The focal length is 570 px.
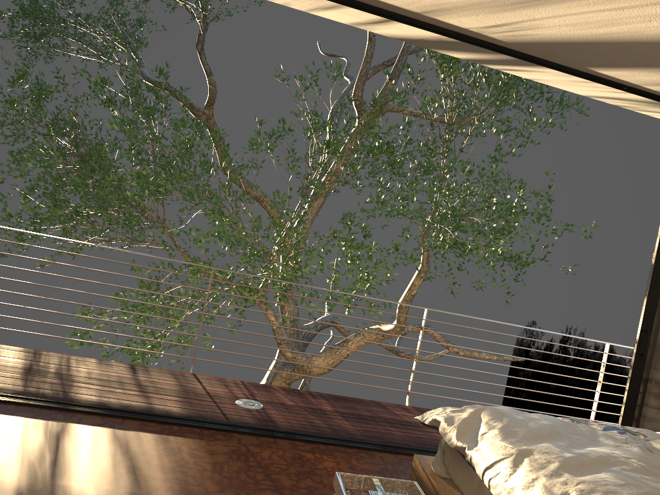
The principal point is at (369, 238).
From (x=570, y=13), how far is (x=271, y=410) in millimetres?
2789

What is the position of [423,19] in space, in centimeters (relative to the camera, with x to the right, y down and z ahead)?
(31, -124, 323)

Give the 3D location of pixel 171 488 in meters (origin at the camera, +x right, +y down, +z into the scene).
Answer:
(-0.83, 1.04, 2.38)

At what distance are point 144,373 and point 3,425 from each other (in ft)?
3.93

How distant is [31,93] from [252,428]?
22.9 feet

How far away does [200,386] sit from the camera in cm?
379

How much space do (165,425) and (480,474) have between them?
5.80ft

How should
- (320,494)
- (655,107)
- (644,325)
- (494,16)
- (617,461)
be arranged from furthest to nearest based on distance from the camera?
(655,107), (644,325), (494,16), (320,494), (617,461)

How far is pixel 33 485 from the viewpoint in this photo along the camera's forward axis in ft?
7.16

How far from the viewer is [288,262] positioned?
762 centimetres

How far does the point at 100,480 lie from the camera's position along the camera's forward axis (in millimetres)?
2321

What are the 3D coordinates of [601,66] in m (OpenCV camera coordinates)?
(1.33, -0.99, 3.28)

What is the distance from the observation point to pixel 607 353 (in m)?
4.82

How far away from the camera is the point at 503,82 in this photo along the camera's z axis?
7.91 metres

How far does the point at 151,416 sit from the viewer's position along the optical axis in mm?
3099

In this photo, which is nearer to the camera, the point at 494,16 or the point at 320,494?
the point at 320,494

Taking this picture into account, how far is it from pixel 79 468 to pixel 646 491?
2164 millimetres

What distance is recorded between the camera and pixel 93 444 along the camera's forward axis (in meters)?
2.63

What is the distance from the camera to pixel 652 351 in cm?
370

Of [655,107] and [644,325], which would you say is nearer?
[644,325]

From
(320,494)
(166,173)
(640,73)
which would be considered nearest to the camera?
(320,494)

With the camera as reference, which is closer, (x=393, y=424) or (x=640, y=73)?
(x=640, y=73)

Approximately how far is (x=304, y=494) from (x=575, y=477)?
128cm
